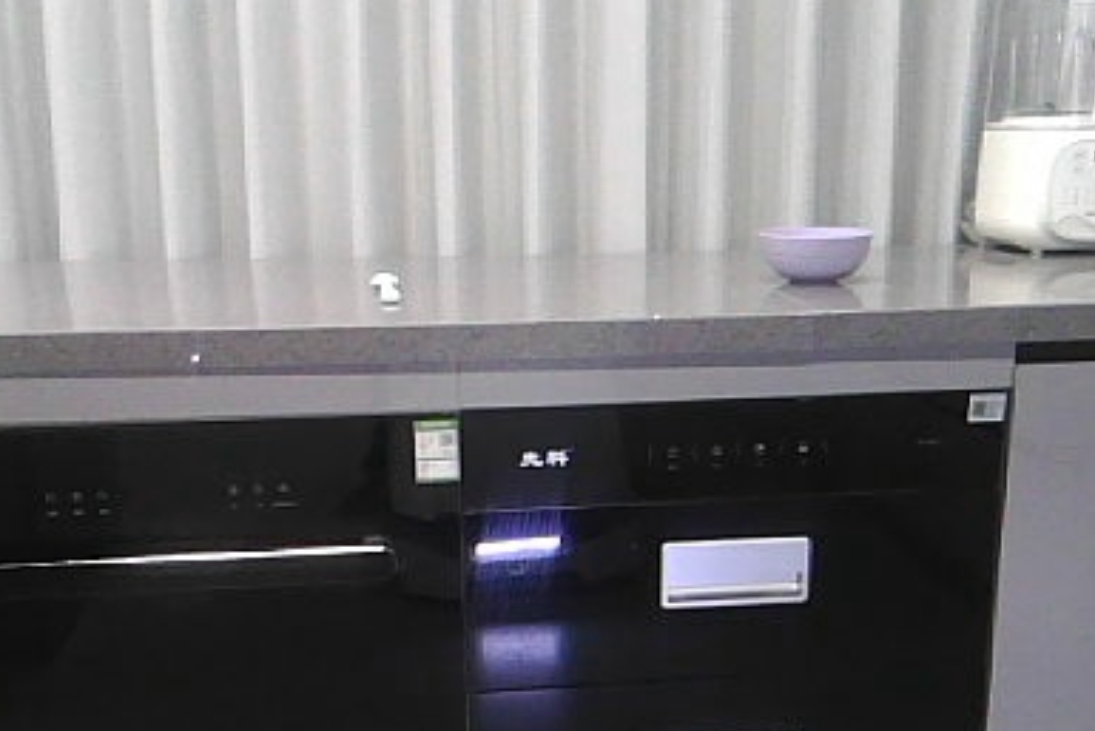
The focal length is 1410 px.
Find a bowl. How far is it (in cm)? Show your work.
Position in the image: (820, 251)
Edge pixels: (766, 257), (866, 257)
Span in pixels = 866 - 766 = 100 px
Actual span ≈ 11.2 cm
Depth = focal length · actual span / span in pixels = 1410 · 11.2 / 100 = 157.9 cm
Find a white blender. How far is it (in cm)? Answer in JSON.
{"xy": [1062, 112], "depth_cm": 192.0}
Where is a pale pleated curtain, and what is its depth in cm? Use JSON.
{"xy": [263, 69], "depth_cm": 189.7}
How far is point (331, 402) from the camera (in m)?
1.395
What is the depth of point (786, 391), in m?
1.454
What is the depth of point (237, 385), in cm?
137.7
